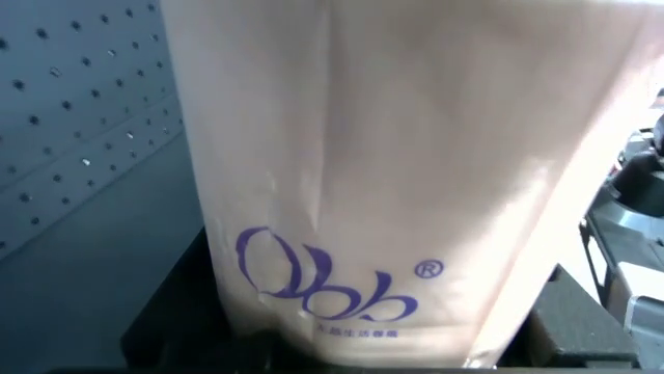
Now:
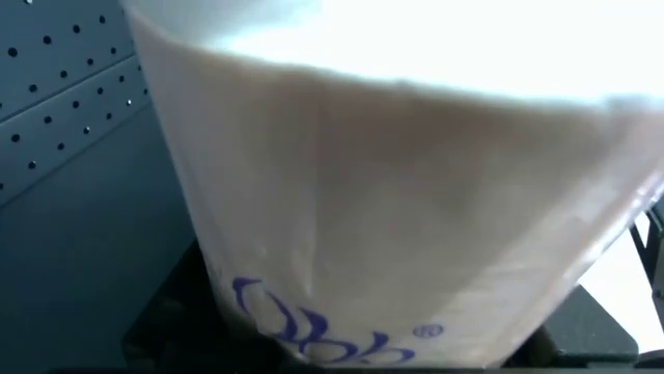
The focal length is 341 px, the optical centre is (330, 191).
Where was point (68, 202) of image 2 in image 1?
[113, 215]
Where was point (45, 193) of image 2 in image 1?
[93, 207]
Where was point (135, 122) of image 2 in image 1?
[167, 147]
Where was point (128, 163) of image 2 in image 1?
[161, 184]
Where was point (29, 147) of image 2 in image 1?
[87, 167]
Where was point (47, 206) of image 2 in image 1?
[96, 218]
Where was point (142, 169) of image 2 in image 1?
[174, 190]
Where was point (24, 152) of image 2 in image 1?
[83, 171]
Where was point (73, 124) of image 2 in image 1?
[120, 148]
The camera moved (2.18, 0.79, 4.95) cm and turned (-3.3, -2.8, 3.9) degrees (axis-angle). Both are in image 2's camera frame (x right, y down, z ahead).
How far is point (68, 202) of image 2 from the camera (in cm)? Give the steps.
In image 1: (113, 215)
Lens distortion: small
Without the rotation = (113, 215) rotated by (3.3, 2.8, -3.9) degrees = (138, 209)
Disparity in x = 138 − 68 = 70 px
Pixels from centre = 138 − 330 = -192 px
Depth = (focal length × move right − pixels from centre × move ahead) ÷ disparity = (341 × 2.18 − (-192) × 4.95) ÷ 70 = (743.38 − (-950.4)) ÷ 70 = 1693.78 ÷ 70 = 24.2 cm
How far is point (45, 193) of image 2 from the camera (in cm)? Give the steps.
In image 1: (93, 207)
Lens distortion: small
Without the rotation = (93, 207) rotated by (3.3, 2.8, -3.9) degrees = (118, 202)
Disparity in x = 118 − 45 = 73 px
Pixels from centre = 118 − 330 = -212 px
Depth = (focal length × move right − pixels from centre × move ahead) ÷ disparity = (341 × 2.18 − (-212) × 4.95) ÷ 73 = (743.38 − (-1049.4)) ÷ 73 = 1792.78 ÷ 73 = 24.6 cm
